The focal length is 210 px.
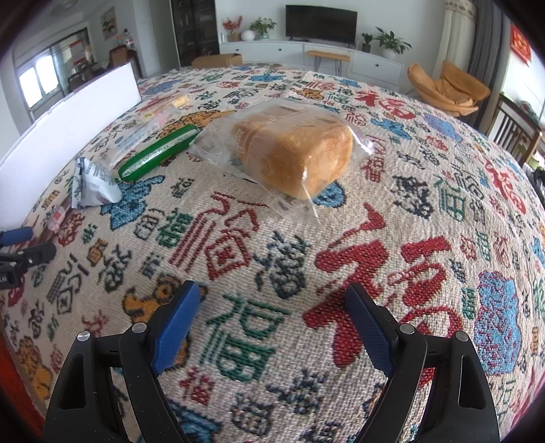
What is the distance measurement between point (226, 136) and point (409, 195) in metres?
0.161

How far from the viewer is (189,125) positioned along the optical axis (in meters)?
0.200

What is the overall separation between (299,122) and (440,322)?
0.164 metres

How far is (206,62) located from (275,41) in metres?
0.909

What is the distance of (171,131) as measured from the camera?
0.237 m

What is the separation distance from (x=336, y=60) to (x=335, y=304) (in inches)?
105.24

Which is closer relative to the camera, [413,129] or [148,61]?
[413,129]

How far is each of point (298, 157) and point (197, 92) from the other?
12.90 inches

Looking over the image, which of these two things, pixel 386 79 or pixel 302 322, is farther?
pixel 386 79

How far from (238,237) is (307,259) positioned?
4.6cm

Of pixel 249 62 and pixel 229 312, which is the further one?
pixel 249 62

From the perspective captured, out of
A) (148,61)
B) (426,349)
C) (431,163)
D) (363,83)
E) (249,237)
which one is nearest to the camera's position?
(426,349)

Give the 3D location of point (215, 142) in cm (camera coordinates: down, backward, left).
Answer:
(-6.1, -15.3, 4.4)

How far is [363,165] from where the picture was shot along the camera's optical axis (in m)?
0.183

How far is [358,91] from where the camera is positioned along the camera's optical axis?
0.329 metres

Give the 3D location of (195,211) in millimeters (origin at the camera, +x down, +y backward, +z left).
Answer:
(-7, -152, 57)

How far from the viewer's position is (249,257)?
0.422ft

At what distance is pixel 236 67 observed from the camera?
44.8cm

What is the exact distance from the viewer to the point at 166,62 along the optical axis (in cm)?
271.7

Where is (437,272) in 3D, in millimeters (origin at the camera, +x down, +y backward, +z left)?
(36, -118, -119)

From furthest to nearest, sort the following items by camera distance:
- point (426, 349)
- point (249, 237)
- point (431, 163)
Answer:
point (431, 163) → point (249, 237) → point (426, 349)

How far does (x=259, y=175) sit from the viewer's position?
143 millimetres

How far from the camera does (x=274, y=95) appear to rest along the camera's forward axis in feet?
0.957
